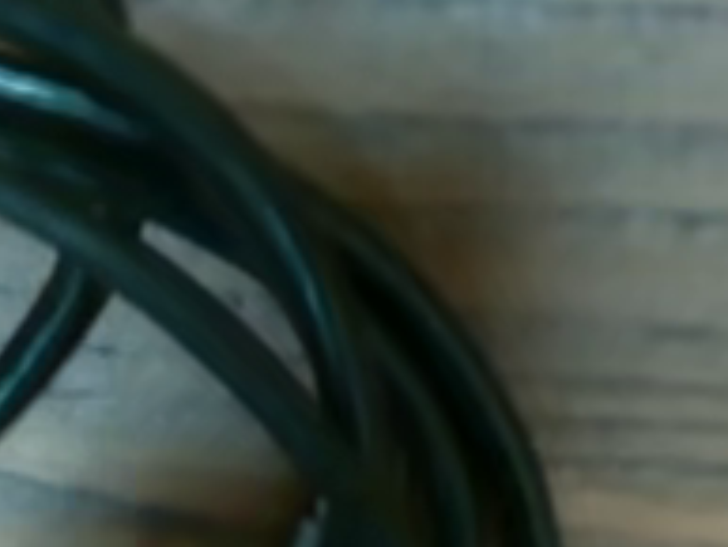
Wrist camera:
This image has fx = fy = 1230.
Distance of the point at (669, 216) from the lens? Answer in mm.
111 millimetres
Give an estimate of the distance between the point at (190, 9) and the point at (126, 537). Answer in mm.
48 millimetres
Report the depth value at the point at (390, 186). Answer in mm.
110 millimetres
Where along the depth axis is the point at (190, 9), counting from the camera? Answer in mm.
109 millimetres
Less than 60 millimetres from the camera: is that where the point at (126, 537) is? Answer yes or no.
no
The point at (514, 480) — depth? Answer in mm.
107 millimetres
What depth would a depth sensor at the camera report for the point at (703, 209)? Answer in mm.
111 millimetres
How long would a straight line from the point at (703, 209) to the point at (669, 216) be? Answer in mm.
3 millimetres
